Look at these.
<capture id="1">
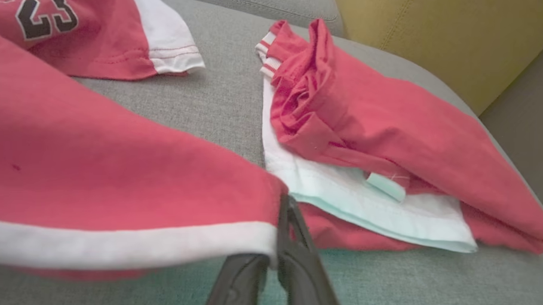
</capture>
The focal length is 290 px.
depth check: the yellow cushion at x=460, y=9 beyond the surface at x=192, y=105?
Yes.

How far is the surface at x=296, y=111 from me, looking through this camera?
159 millimetres, roughly.

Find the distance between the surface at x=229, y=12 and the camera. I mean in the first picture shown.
The surface at x=229, y=12 sits about 328 millimetres away.

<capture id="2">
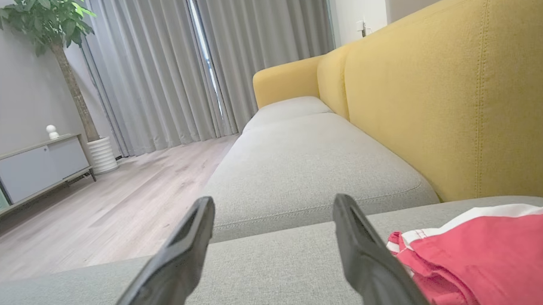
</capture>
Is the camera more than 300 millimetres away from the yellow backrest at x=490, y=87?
Yes.

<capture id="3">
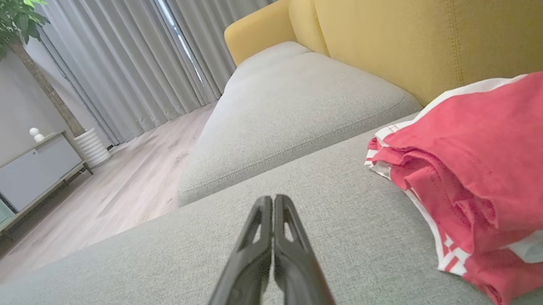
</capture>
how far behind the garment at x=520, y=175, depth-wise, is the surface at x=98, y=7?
I'd say 3130 millimetres.

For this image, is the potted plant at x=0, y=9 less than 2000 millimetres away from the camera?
No.

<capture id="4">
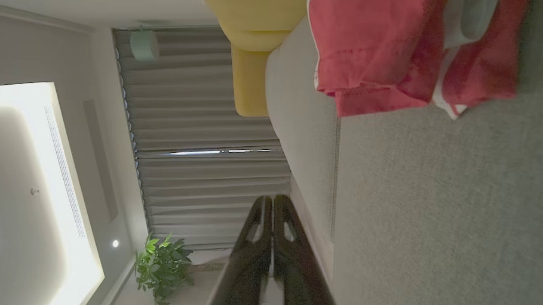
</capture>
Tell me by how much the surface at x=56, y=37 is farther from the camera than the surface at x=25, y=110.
Around 463 millimetres deeper.

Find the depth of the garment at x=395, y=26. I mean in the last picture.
About 127 millimetres.

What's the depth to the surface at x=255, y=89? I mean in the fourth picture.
About 2781 millimetres.

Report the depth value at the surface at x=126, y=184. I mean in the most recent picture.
Roughly 3751 millimetres.

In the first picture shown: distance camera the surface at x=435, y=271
That's 158 millimetres.

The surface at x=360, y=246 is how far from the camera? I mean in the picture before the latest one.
The camera is 223 millimetres from the surface at x=360, y=246.

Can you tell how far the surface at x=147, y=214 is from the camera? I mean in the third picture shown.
Depth: 1450 millimetres.

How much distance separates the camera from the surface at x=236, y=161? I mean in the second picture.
The camera is 934 millimetres from the surface at x=236, y=161.

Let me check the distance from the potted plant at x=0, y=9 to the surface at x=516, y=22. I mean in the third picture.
roughly 3504 millimetres

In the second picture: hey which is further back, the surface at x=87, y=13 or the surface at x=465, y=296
The surface at x=87, y=13 is the farther one.

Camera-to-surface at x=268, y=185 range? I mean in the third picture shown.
The camera is 383 millimetres from the surface at x=268, y=185.

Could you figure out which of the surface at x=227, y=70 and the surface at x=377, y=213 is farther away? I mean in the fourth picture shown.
The surface at x=227, y=70 is the farther one.

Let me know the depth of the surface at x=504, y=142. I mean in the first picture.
Estimated at 560 millimetres.

